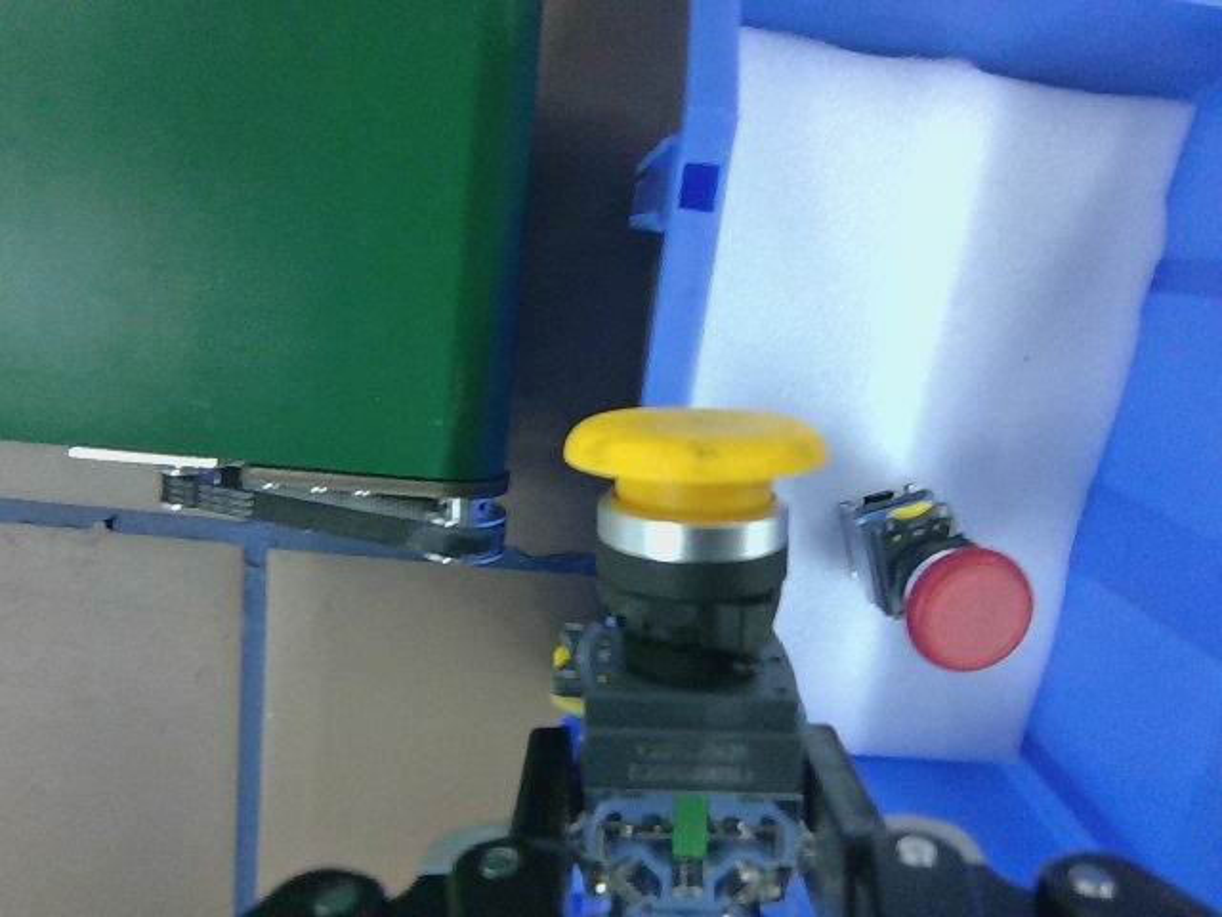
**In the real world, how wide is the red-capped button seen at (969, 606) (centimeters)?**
3.7

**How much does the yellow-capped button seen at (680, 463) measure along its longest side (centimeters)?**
4.2

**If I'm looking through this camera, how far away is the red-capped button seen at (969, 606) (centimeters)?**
25.7

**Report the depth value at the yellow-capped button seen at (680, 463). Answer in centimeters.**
13.4

